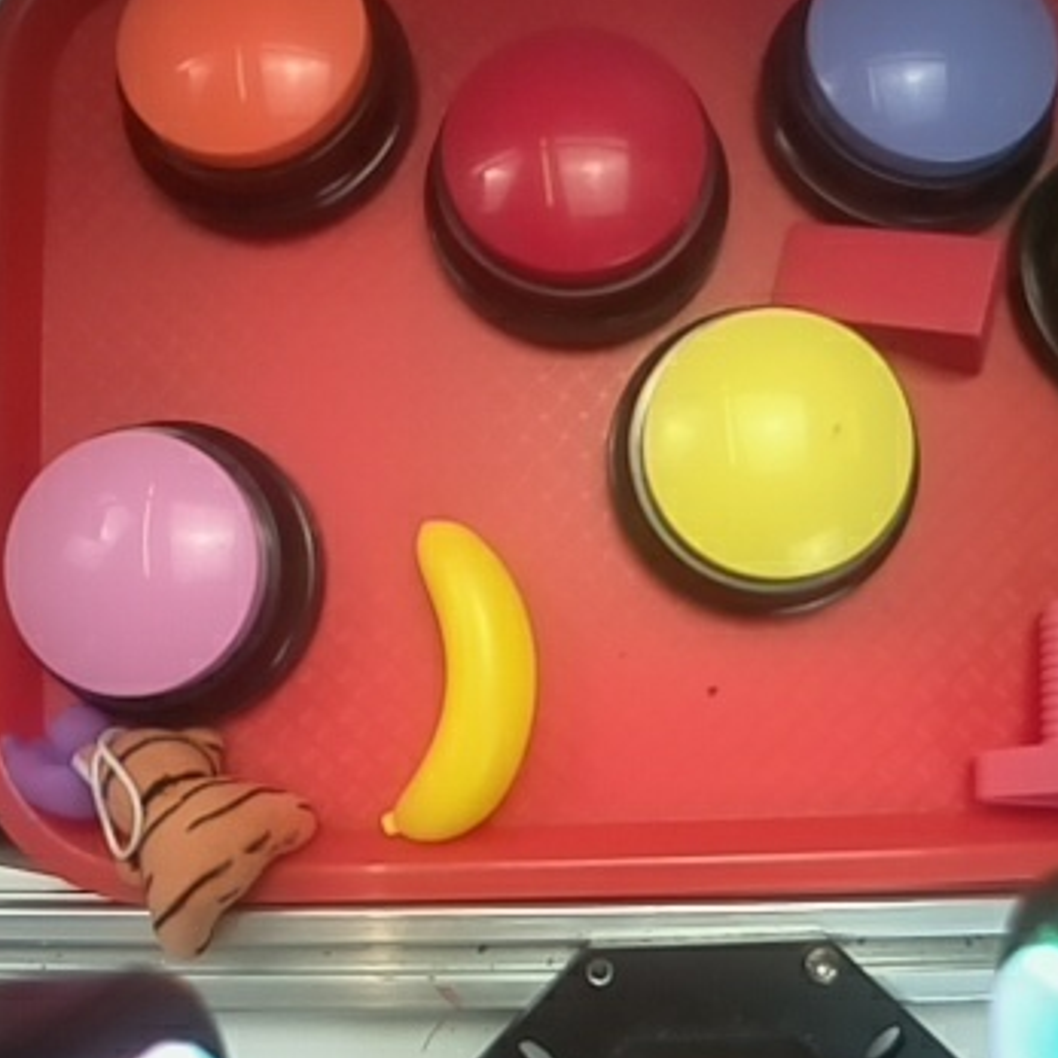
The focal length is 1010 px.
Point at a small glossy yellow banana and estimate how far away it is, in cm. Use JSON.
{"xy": [471, 681], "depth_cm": 26.8}
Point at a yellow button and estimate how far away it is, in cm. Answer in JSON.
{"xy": [775, 449], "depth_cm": 25.7}
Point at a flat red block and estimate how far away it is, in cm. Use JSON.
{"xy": [894, 297], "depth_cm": 28.3}
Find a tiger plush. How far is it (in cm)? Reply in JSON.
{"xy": [199, 827], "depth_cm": 25.3}
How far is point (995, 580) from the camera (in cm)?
29.5
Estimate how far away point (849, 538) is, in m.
0.259
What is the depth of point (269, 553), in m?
0.264
